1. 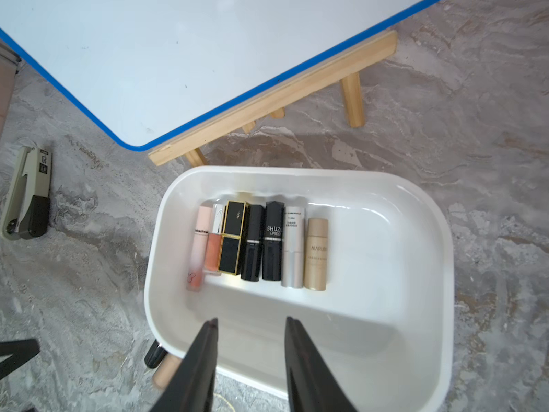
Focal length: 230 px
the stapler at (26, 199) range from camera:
13.7in
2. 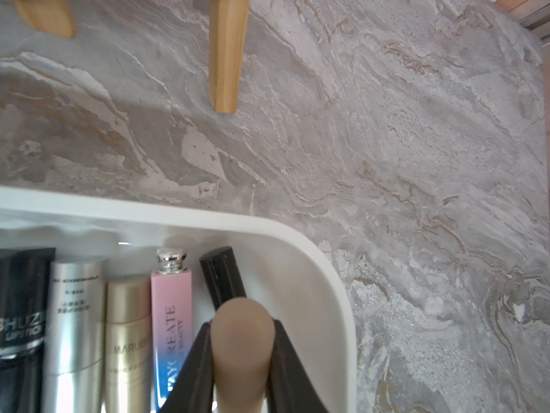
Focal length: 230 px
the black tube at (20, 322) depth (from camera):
3.2in
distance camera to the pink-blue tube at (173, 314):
4.2in
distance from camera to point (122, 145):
4.8in
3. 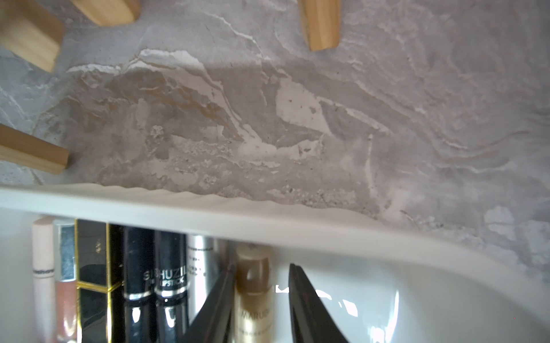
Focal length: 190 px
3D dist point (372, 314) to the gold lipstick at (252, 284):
2.6in
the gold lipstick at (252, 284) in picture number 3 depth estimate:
3.6in
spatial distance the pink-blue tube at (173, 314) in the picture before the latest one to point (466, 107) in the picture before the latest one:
13.0in
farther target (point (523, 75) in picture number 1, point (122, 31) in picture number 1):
point (523, 75) in picture number 1
